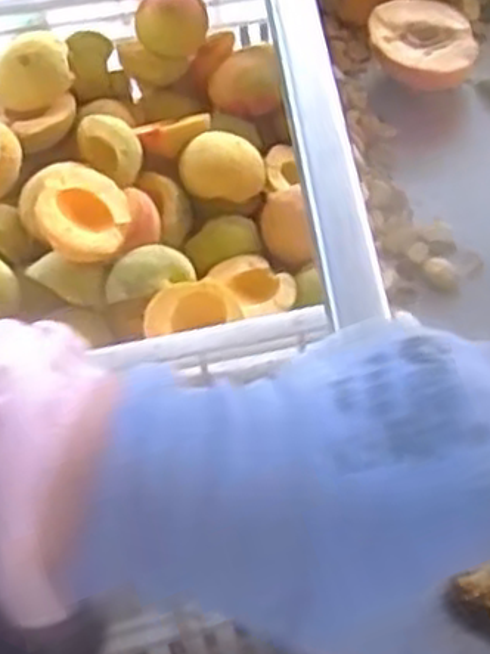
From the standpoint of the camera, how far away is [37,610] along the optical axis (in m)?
0.252

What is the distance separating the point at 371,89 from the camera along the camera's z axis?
50.0 centimetres

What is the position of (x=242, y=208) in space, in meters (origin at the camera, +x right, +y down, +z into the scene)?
(-0.001, -0.086, 0.708)

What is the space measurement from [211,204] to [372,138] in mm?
248

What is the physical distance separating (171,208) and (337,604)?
485 mm

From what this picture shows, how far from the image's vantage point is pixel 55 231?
2.099 feet

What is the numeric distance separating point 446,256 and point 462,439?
198 mm

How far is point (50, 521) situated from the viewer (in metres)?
0.252

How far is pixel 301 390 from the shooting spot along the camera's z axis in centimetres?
27.0

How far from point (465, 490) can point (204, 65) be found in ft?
2.026

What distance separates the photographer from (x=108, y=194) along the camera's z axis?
665 millimetres

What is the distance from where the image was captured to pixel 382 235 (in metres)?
0.438

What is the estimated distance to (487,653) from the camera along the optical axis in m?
0.262

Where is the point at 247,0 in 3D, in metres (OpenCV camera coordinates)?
(0.001, -0.272, 0.792)

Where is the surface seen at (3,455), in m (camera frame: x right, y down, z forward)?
(-0.057, 0.030, 0.244)

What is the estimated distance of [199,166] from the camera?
704mm
